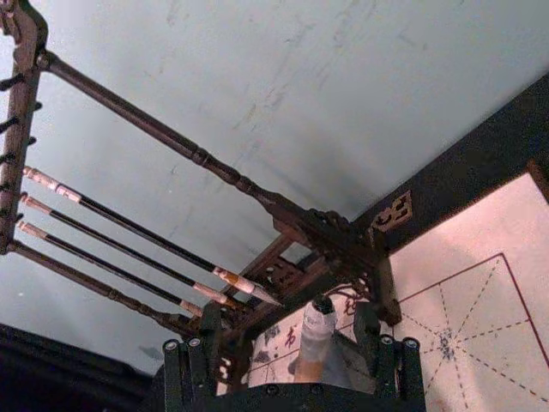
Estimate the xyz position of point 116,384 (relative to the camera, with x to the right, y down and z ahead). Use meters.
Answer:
(-0.417, 0.475, 0.893)

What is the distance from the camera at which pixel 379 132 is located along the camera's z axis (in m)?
0.34

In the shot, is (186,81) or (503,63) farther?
(186,81)

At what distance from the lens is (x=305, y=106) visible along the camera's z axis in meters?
0.34

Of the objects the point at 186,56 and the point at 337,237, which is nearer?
the point at 337,237

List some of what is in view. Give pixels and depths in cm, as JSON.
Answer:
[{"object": "white end cap", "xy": [316, 330], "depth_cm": 14.8}]

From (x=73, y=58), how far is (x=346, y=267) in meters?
0.34

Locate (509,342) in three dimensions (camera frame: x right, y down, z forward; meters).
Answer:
(0.139, 0.079, 0.195)

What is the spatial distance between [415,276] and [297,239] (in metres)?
0.10

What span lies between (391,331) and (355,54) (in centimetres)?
24.0

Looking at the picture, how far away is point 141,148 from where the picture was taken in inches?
16.04

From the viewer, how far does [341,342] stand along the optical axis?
251mm

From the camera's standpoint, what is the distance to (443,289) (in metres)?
0.25

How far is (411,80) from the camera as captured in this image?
0.30 m

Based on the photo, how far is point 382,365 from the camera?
0.414 ft

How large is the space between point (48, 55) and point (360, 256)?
28.3cm

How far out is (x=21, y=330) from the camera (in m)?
0.86

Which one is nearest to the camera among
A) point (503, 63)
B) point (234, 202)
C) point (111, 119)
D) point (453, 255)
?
point (453, 255)
